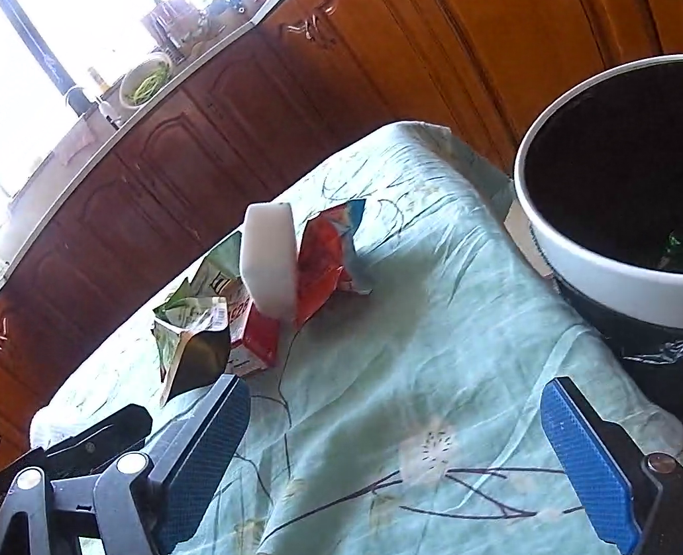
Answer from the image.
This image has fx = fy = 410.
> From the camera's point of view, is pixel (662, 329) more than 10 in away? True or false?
False
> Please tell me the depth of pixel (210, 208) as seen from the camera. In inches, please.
59.3 in
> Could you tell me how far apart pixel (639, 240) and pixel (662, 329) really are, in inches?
6.5 in
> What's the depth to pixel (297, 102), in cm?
148.5 cm
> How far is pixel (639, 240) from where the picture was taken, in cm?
24.5 cm
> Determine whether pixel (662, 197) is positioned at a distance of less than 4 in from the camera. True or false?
False
